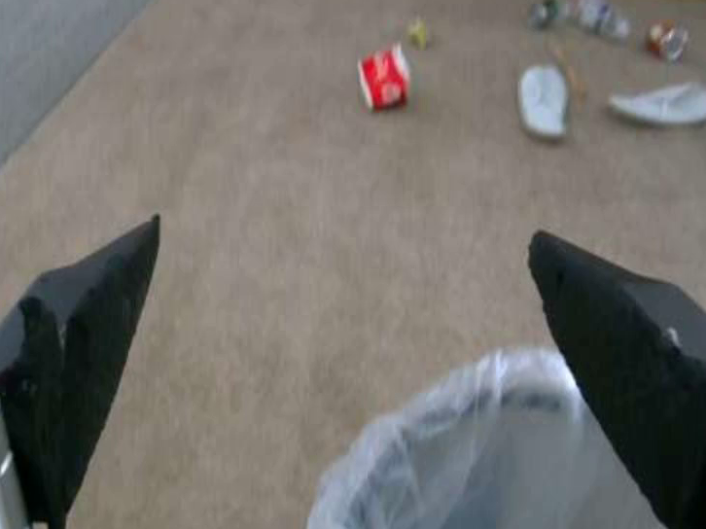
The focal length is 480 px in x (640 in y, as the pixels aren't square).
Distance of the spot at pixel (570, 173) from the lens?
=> 911 millimeters
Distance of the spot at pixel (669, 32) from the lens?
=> 1279 millimeters
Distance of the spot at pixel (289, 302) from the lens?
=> 652 millimeters
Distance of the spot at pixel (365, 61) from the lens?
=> 1064 millimeters
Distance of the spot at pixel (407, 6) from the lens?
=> 1384 millimeters
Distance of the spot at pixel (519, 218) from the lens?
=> 814 millimeters
